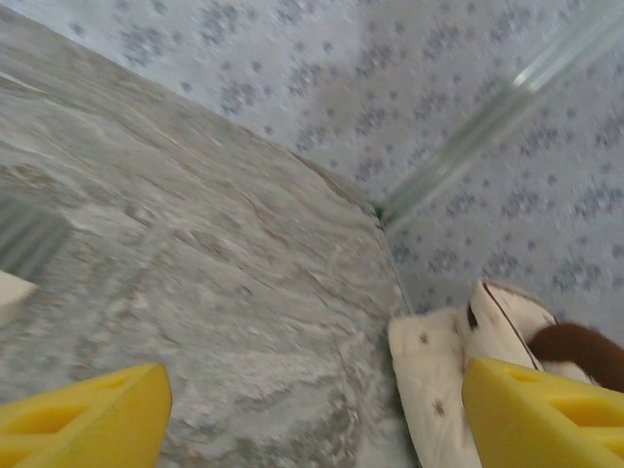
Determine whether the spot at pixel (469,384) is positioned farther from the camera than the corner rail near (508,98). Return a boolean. false
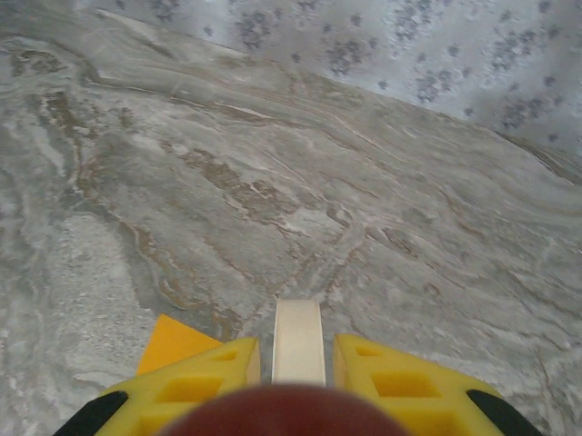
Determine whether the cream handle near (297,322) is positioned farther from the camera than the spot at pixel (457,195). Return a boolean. false
